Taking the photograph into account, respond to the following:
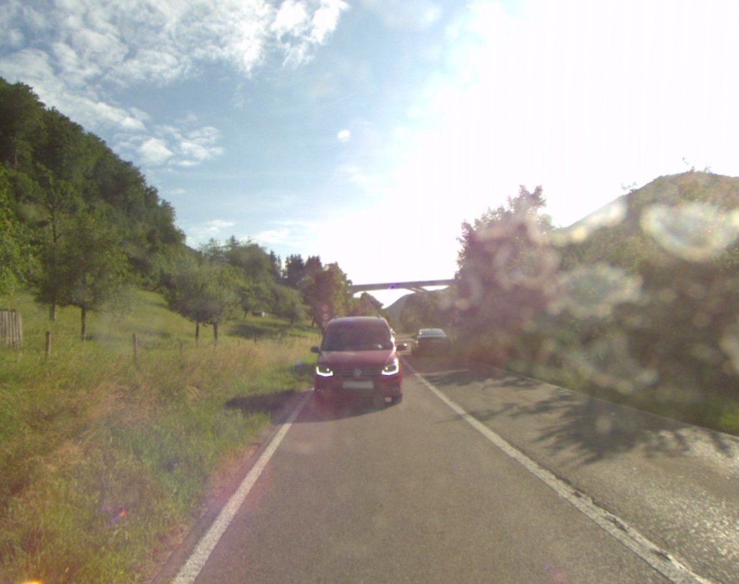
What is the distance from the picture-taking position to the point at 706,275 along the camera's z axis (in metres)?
13.4

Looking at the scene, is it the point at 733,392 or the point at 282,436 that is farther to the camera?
the point at 733,392

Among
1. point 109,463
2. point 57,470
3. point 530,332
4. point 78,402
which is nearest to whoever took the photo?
point 57,470

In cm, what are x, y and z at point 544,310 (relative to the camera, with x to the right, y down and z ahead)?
(773, 93, 2514)

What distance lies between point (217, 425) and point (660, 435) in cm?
648

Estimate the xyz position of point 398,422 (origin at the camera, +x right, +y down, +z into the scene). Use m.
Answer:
(0.46, 2.25, 9.22)

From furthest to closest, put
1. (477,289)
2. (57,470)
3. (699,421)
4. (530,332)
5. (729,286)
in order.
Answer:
(477,289)
(530,332)
(729,286)
(699,421)
(57,470)

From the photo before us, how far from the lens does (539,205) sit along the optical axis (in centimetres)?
3002

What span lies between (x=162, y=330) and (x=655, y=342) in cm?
3227

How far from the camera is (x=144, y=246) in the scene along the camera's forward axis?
57973 mm

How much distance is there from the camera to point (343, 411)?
1079 centimetres

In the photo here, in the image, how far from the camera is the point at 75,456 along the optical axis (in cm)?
573

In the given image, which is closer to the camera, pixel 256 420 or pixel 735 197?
pixel 256 420

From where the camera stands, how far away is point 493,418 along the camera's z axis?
9.60 meters

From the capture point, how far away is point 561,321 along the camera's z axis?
21846 millimetres

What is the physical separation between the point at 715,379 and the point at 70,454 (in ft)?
37.4

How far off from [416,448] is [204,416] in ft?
13.2

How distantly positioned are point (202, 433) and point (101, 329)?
24054 millimetres

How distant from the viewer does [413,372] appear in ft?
61.6

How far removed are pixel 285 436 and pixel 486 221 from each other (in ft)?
76.4

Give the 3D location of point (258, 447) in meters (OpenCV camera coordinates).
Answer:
(-1.66, 2.29, 7.75)

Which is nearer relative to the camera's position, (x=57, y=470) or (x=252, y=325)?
(x=57, y=470)

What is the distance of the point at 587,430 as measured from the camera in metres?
8.35
